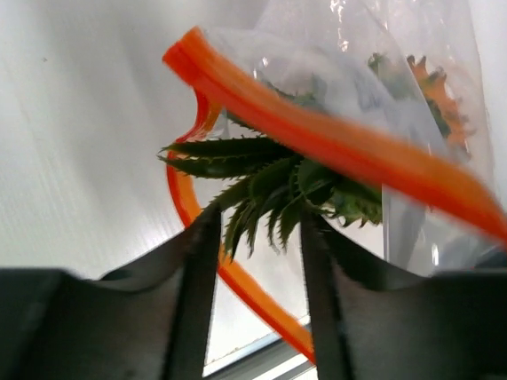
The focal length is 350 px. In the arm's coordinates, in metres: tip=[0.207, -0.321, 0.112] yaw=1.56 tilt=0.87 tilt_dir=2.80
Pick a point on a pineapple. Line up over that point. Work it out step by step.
Pineapple: pixel (271, 176)
Going straight down, the gripper lands at: (258, 204)
Offset right in the image ≈ 0.004 m
Offset up in the image ≈ 0.013 m
Image right, in the arm's axes = (cos(yaw), sin(yaw)) = (cos(1.56), sin(1.56)) = (0.011, 1.000)
Image up, in the arm's axes = (-sin(yaw), cos(yaw)) = (-1.000, 0.011)
Move = offset right × image right + offset up × image up = 0.004 × (0.011, 1.000) + 0.013 × (-1.000, 0.011) = (-0.013, 0.004) m
Target = tip + move = (0.207, -0.321) + (-0.013, 0.004) = (0.194, -0.317) m
Distance to move = √((-0.013)² + 0.004²) = 0.014 m
Lined up before the move (within 0.02 m)? 0.014 < 0.02, so yes
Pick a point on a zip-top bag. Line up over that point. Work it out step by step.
Zip-top bag: pixel (403, 43)
Going straight down, the gripper lands at: (258, 204)
Offset right in the image ≈ 0.171 m
Offset up in the image ≈ 0.108 m
Image right, in the arm's axes = (cos(yaw), sin(yaw)) = (cos(1.56), sin(1.56)) = (0.011, 1.000)
Image up, in the arm's axes = (-sin(yaw), cos(yaw)) = (-1.000, 0.011)
Move = offset right × image right + offset up × image up = 0.171 × (0.011, 1.000) + 0.108 × (-1.000, 0.011) = (-0.106, 0.172) m
Target = tip + move = (0.207, -0.321) + (-0.106, 0.172) = (0.101, -0.149) m
Distance to move = √((-0.106)² + 0.172²) = 0.202 m
Lined up before the move (within 0.02 m)? 0.202 ≥ 0.02, so no
